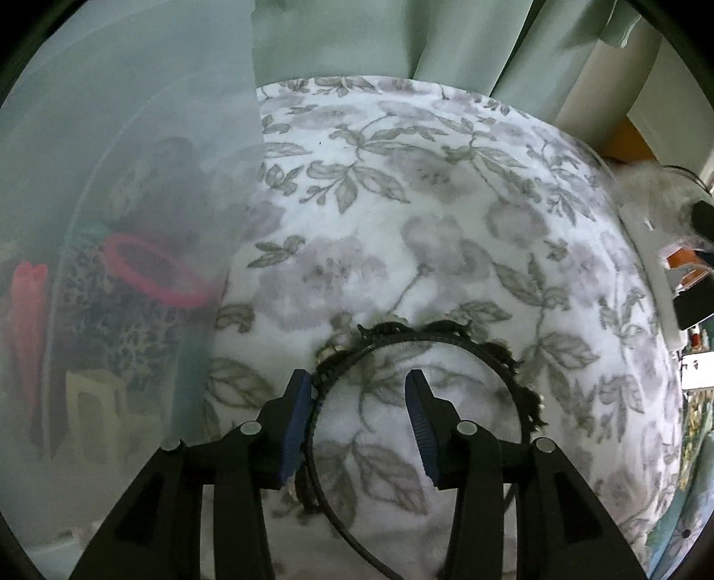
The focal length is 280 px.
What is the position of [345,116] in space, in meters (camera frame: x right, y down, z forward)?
(-0.008, -0.182, 0.224)

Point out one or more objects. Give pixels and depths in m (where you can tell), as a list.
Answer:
- flowered cloth (424, 214): 0.177 m
- clear plastic bin (134, 179)

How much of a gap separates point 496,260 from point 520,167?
13.7 centimetres

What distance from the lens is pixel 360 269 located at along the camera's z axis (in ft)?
0.521

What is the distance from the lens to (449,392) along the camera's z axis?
0.437 ft

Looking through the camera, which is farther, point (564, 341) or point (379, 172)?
point (379, 172)

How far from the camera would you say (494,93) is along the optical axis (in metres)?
0.228

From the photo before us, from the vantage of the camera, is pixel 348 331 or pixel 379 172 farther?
pixel 379 172

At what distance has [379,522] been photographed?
0.348ft

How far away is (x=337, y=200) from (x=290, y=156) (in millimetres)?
65

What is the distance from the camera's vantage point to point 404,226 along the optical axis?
0.172 meters

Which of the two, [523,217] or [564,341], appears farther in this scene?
[523,217]

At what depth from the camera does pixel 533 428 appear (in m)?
0.119

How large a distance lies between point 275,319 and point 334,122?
0.195 metres

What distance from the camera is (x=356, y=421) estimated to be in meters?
0.127

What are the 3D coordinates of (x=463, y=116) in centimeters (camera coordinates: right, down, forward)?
(12.5, -21.3, 24.3)

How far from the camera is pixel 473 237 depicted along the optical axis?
0.172m

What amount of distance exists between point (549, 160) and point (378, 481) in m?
0.349
